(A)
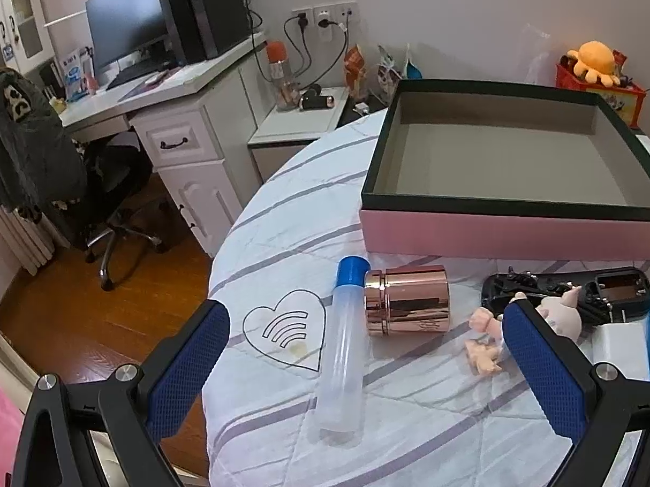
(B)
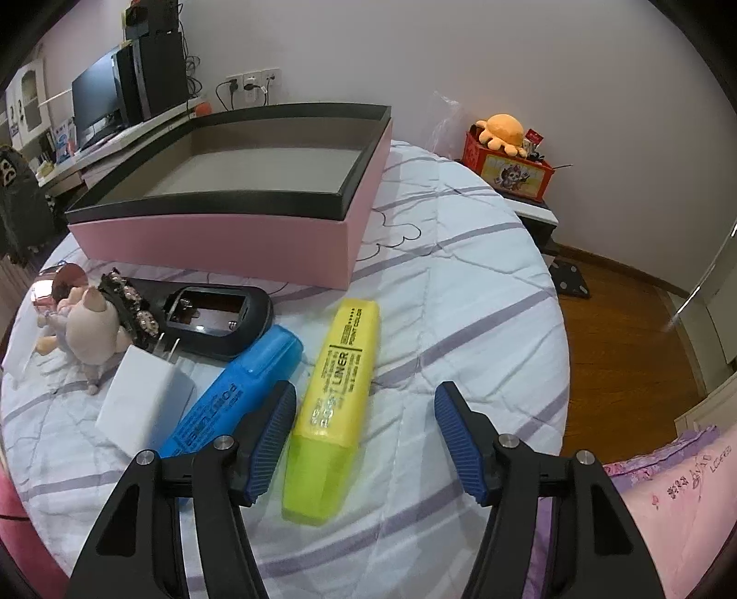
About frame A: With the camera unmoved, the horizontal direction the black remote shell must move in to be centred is left.
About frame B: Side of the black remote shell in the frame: left.
